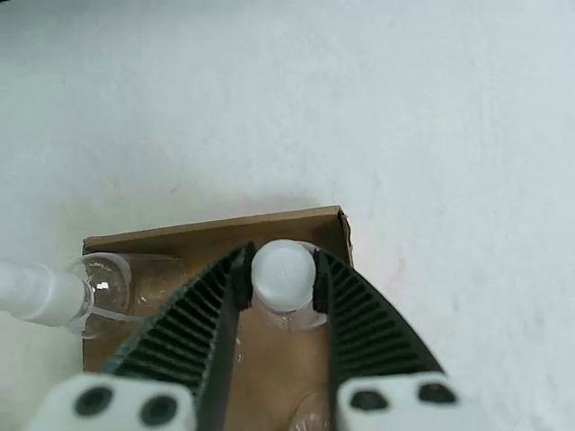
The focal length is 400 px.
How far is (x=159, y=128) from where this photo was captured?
30.9cm

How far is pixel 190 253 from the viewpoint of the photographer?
273mm

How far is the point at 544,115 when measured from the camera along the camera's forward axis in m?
0.27

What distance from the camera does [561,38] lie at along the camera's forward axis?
274mm

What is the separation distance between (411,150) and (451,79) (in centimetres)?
5.7

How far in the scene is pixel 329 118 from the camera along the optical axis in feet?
0.95

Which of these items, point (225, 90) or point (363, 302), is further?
point (225, 90)

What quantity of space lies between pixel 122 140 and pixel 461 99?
0.25 metres

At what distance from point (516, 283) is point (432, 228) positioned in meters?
0.06

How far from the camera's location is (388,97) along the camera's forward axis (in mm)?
285

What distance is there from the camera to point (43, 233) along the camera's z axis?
0.31 m

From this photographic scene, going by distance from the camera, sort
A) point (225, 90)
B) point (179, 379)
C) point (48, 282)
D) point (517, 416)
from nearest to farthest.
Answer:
point (179, 379) → point (48, 282) → point (517, 416) → point (225, 90)

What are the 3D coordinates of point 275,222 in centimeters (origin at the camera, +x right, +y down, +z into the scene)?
(-1.1, 0.3, 21.9)

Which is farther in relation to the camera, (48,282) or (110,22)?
(110,22)

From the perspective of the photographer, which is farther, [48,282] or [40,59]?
[40,59]

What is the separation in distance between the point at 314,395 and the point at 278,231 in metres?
0.11

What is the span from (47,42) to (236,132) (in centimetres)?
18.7

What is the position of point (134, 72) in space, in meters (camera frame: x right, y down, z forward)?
(-0.127, -0.114, 0.321)

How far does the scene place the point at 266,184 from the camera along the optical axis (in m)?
0.29

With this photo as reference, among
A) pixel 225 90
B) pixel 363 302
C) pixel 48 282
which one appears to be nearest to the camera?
pixel 363 302

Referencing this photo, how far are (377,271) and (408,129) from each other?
100 mm

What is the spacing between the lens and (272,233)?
0.819 feet

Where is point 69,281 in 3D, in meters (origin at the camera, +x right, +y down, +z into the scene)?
(-0.092, 0.027, 0.165)
